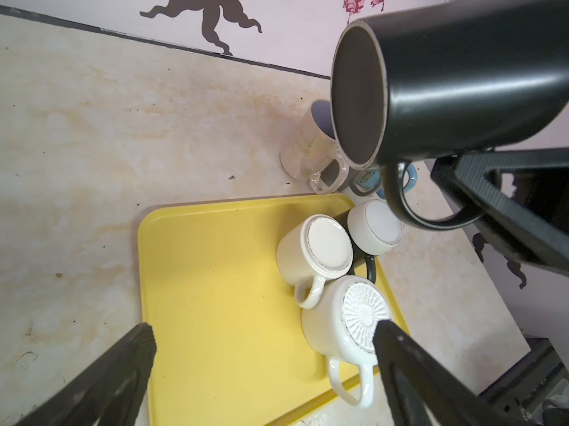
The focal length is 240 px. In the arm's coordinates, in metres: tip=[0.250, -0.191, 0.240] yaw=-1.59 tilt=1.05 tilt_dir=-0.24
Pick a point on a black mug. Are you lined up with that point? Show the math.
Black mug: pixel (454, 77)
Where the gripper would land if it went straight down: (192, 351)
Error right in the picture ≈ 0.068 m
Error up in the picture ≈ 0.095 m
Picture right, in the arm's axes = (cos(yaw), sin(yaw)) = (cos(-1.59), sin(-1.59)) = (-0.019, -1.000)
Picture up, in the arm's axes = (-sin(yaw), cos(yaw)) = (1.000, -0.019)
Move = error right * picture right + error up * picture up = 0.068 * (-0.019, -1.000) + 0.095 * (1.000, -0.019) = (0.094, -0.070) m
Target = tip + move = (0.250, -0.191) + (0.094, -0.070) = (0.344, -0.261) m
Distance to move = sqrt(0.094^2 + (-0.070)^2) = 0.117 m
Lined up (within 0.02 m)? 0.117 >= 0.02, so no
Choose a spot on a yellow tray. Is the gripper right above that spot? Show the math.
Yellow tray: pixel (238, 370)
Where the gripper would land if it went straight down: (192, 351)
Error right in the picture ≈ 0.057 m
Error up in the picture ≈ -0.019 m
Picture right, in the arm's axes = (cos(yaw), sin(yaw)) = (cos(-1.59), sin(-1.59)) = (-0.019, -1.000)
Picture up, in the arm's axes = (-sin(yaw), cos(yaw)) = (1.000, -0.019)
Move = error right * picture right + error up * picture up = 0.057 * (-0.019, -1.000) + (-0.019) * (1.000, -0.019) = (-0.020, -0.057) m
Target = tip + move = (0.250, -0.191) + (-0.020, -0.057) = (0.230, -0.248) m
Distance to move = sqrt((-0.020)^2 + (-0.057)^2) = 0.060 m
Lined up (within 0.02 m)? 0.060 >= 0.02, so no
